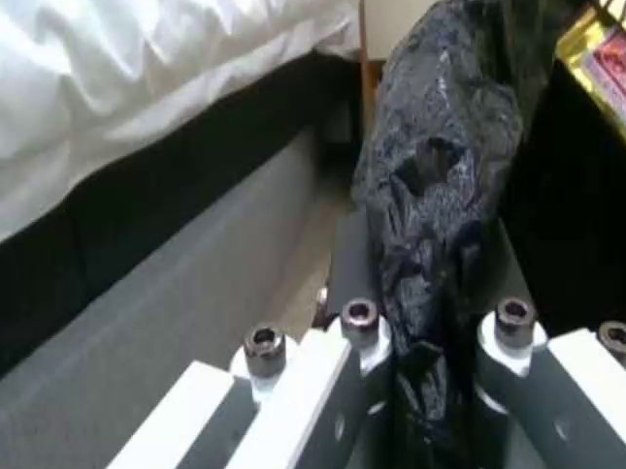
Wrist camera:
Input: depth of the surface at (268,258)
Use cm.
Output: 83.1
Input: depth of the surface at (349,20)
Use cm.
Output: 90.1
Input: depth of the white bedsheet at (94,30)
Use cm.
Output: 42.0
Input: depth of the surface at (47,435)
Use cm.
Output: 45.5
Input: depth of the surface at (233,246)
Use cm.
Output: 72.1
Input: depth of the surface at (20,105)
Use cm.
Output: 36.5
